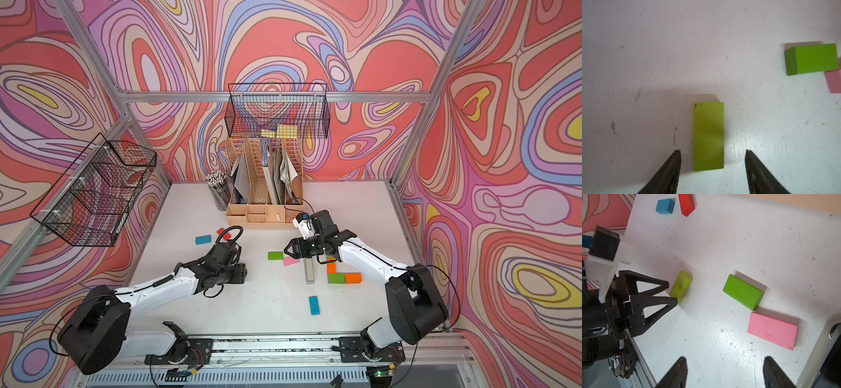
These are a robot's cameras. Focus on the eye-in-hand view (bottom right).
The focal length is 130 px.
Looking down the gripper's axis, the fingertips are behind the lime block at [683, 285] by 185 mm.
